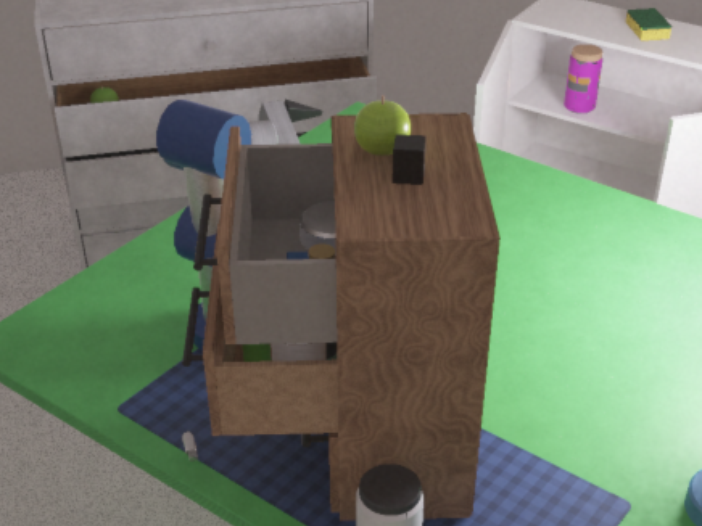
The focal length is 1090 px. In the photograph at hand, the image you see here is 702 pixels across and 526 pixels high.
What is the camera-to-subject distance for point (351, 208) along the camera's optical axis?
3.968 ft

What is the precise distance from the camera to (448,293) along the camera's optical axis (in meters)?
1.197

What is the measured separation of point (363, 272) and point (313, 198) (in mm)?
283

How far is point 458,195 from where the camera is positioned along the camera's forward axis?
4.038ft

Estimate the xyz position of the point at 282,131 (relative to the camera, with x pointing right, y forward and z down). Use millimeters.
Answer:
(-112, 1789, -215)

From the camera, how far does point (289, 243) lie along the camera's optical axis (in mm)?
1406

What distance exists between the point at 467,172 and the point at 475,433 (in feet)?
1.042

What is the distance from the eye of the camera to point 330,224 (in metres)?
1.378

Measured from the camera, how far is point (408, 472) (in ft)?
4.343

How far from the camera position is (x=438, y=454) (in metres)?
1.340

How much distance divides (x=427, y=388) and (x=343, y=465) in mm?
161

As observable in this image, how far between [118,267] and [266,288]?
75.0cm

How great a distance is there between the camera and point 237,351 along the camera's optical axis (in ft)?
4.765

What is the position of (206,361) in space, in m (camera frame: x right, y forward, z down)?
(-0.167, 1.252, 0.114)
